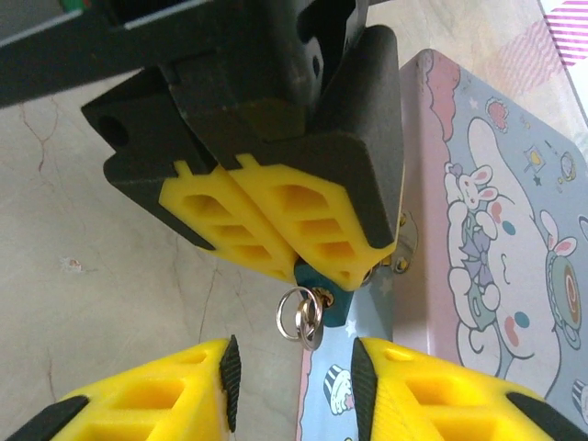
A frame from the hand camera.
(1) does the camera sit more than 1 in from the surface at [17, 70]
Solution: Yep
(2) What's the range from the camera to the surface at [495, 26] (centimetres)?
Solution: 38.6
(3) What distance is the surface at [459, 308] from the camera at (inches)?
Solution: 4.5
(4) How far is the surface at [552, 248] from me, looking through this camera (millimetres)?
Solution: 150
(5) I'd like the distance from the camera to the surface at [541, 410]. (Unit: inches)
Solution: 2.3
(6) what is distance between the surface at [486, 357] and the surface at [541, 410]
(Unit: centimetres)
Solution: 6.0
